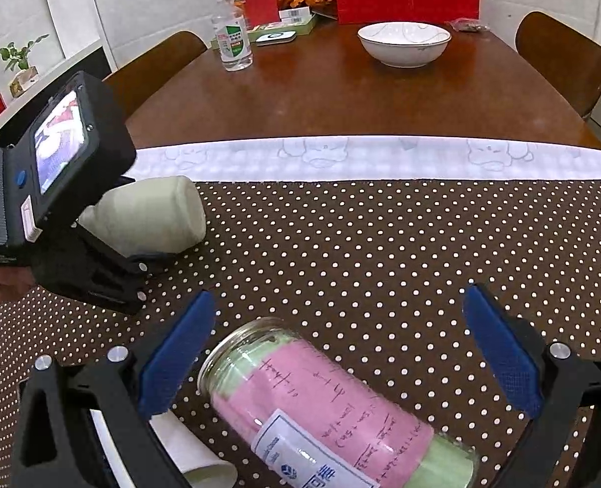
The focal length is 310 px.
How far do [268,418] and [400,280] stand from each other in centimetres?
14.1

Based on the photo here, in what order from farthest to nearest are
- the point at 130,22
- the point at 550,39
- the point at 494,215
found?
the point at 130,22 → the point at 550,39 → the point at 494,215

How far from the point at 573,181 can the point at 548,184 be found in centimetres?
3.8

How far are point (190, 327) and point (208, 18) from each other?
121.1 centimetres

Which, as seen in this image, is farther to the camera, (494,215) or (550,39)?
(550,39)

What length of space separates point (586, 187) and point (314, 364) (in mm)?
325

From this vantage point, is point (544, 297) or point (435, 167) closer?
point (544, 297)

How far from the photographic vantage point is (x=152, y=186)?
0.776 ft

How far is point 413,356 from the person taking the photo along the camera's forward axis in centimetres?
18.3

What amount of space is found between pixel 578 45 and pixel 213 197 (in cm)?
82.0

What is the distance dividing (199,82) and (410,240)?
0.553 meters

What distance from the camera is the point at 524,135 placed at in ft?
0.938

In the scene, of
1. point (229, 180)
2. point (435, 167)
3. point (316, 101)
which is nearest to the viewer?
point (435, 167)

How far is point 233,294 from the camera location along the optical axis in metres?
0.241

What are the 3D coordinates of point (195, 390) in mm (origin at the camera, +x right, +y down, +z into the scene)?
(-78, 107, 197)

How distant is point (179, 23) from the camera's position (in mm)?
921

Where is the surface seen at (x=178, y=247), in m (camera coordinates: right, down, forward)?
(-0.106, 0.006, 0.253)

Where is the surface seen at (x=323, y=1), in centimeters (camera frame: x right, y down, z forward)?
(4.5, -70.2, 69.5)

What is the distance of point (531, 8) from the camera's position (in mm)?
588

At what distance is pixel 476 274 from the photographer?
0.205m

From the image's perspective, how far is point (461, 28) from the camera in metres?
0.558

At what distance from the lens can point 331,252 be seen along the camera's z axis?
0.246 metres

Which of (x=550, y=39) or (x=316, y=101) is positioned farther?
(x=550, y=39)
